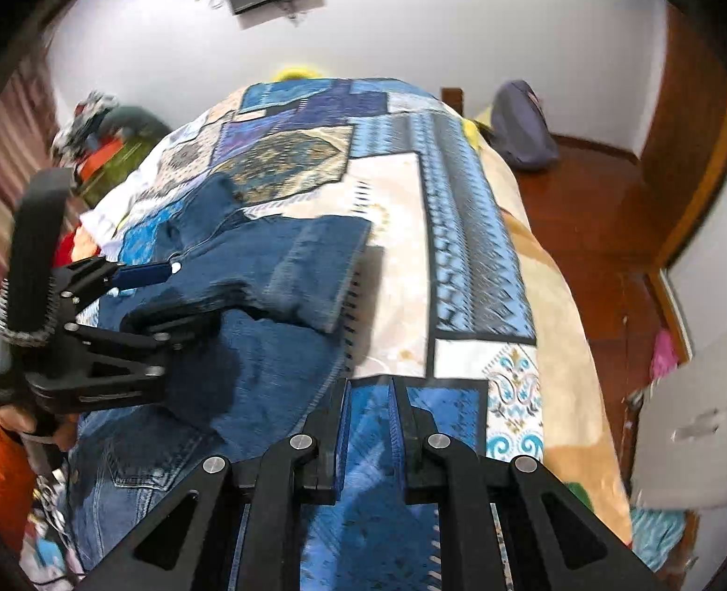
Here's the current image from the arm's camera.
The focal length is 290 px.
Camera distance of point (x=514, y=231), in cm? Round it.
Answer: 27 centimeters
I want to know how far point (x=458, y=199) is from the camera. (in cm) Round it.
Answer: 29 centimeters
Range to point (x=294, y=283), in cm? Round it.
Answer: 17 centimeters
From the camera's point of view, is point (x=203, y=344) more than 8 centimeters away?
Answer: yes
